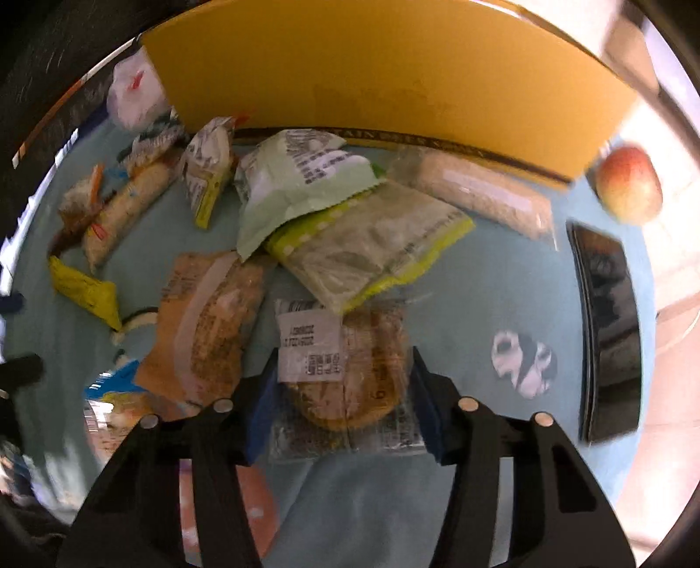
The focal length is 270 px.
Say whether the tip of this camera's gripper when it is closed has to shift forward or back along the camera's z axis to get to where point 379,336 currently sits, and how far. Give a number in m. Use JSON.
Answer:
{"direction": "back", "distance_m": 0.024}

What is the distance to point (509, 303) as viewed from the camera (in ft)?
0.421

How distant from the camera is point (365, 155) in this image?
16.3cm

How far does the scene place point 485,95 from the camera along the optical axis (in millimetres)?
106

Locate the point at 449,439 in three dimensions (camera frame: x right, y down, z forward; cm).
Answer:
(2.9, 4.3, 6.4)

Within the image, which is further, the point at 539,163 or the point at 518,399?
the point at 539,163

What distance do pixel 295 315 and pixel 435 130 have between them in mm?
138

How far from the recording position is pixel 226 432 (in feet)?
0.212

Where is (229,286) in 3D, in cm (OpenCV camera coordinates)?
(-5.5, -0.1, 11.8)

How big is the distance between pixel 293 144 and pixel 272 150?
0.011 m

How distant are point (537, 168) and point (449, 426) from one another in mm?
184

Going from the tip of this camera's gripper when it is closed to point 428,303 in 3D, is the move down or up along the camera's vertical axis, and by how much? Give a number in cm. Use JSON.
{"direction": "up", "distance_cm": 2.9}

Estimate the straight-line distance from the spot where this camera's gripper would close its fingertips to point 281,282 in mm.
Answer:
53

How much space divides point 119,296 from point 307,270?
14.5 centimetres

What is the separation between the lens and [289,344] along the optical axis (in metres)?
0.107

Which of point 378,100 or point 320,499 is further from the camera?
point 378,100

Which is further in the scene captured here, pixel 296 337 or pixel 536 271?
pixel 536 271

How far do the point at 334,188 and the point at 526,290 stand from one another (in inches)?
4.69

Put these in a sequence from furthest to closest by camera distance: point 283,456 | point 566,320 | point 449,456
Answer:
point 566,320, point 283,456, point 449,456

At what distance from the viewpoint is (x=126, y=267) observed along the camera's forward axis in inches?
5.63

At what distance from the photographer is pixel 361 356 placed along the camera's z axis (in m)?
0.102

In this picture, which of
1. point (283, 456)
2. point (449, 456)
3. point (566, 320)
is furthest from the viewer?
point (566, 320)

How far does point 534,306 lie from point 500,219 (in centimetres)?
5.4

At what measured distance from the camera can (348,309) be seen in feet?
0.317

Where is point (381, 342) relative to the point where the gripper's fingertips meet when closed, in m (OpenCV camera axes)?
(0.013, -0.015, -0.025)

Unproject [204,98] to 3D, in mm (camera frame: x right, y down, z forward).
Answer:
(-94, -126, 126)

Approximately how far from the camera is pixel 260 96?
0.424 feet
